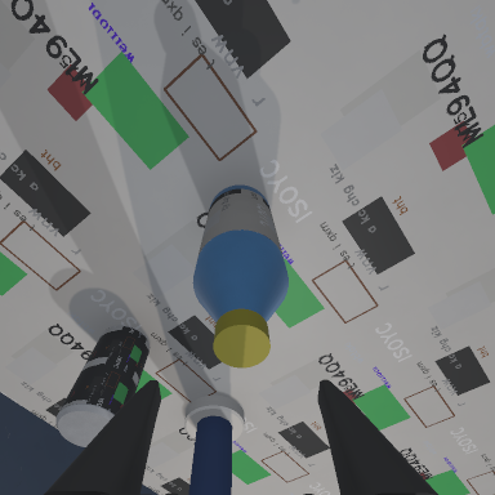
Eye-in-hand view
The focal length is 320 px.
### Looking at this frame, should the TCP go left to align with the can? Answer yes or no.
Yes

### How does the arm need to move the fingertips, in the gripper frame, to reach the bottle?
Right: 0.1 cm, up: 1.5 cm, forward: 6.9 cm

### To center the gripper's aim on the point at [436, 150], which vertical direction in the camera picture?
Up

